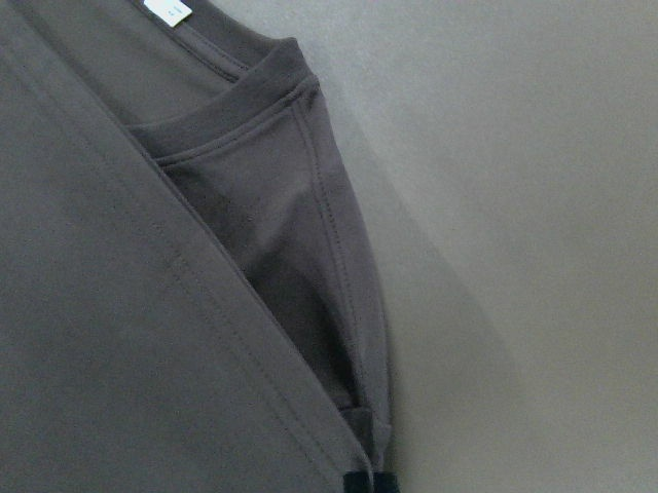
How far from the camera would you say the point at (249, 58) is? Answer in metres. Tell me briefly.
The point at (249, 58) lies at roughly 0.206 metres from the camera.
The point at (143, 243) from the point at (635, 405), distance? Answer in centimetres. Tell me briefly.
From the point at (143, 243) to the point at (635, 405) it is 20.7 centimetres.
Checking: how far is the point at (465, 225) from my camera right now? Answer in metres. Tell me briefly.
Along the camera's viewing axis, the point at (465, 225) is 0.193 metres out.
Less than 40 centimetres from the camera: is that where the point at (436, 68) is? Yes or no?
yes
